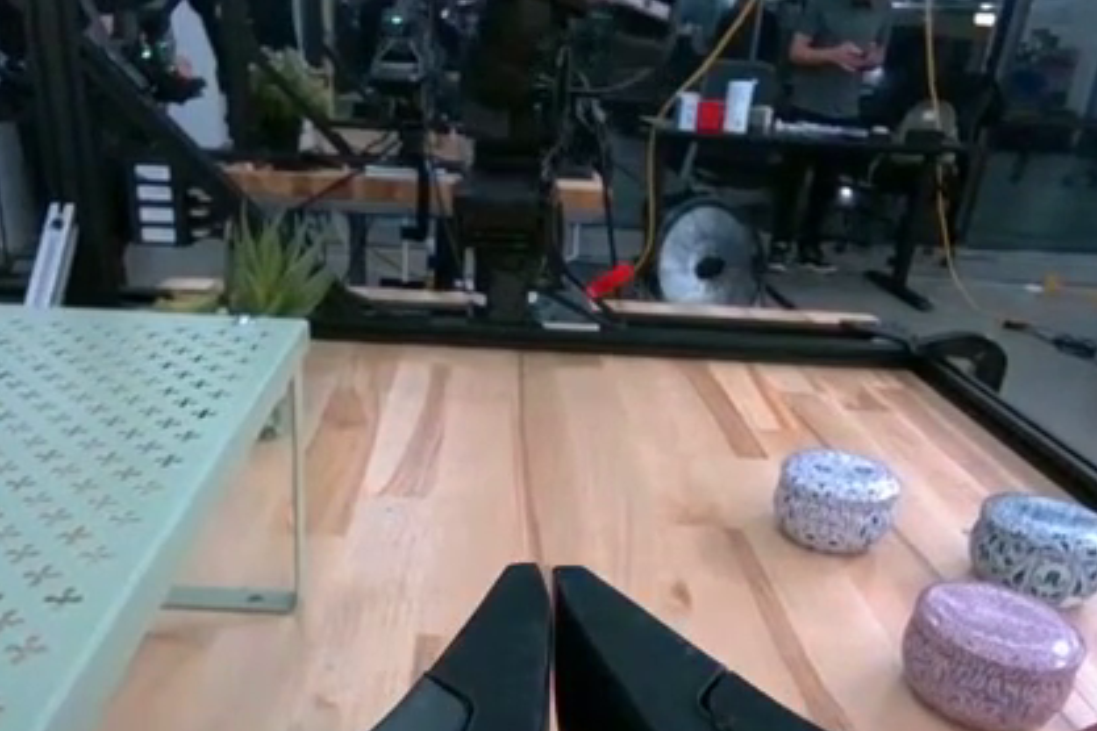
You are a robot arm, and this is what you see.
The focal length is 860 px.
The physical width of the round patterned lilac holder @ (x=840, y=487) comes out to 60 mm.
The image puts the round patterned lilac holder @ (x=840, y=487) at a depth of 455 mm.
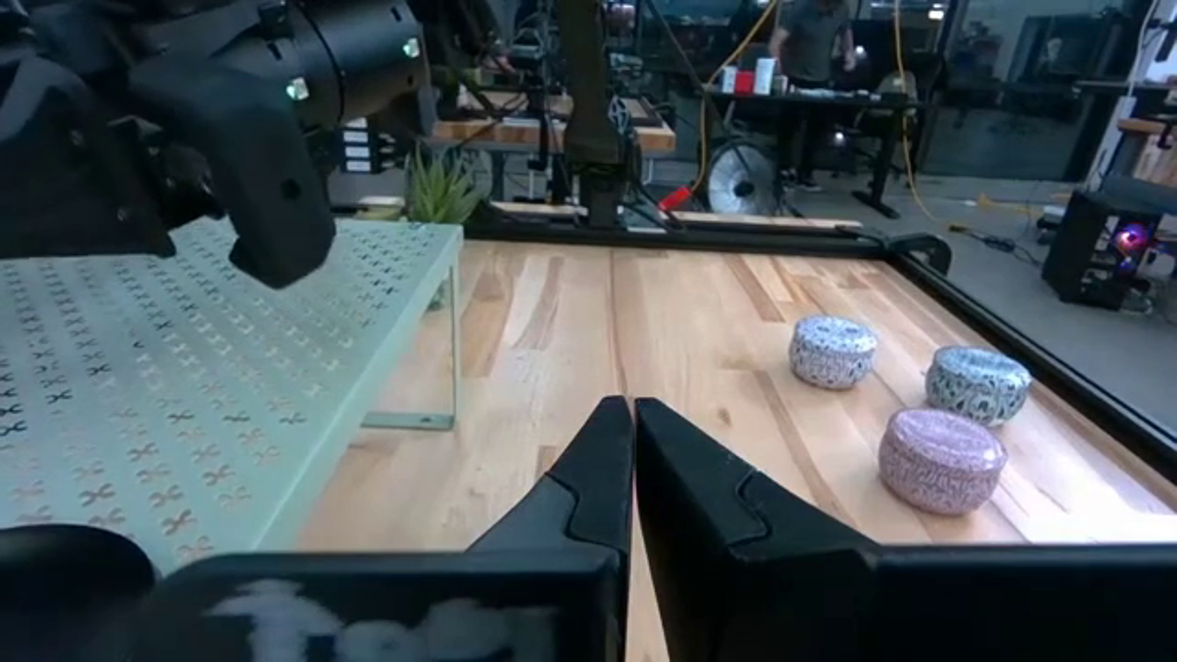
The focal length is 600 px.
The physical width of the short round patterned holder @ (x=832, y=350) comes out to 61 mm.
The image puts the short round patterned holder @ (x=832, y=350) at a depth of 450 mm.
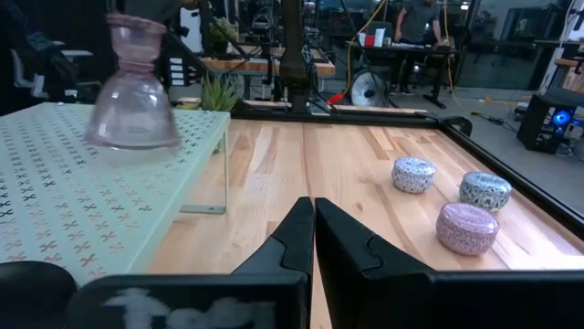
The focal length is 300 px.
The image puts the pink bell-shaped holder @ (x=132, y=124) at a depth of 226 mm.
